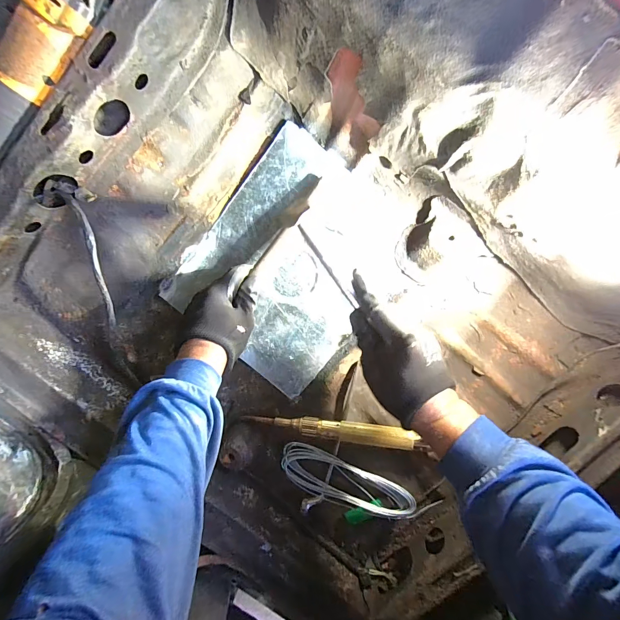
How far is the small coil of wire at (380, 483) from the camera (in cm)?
48.0
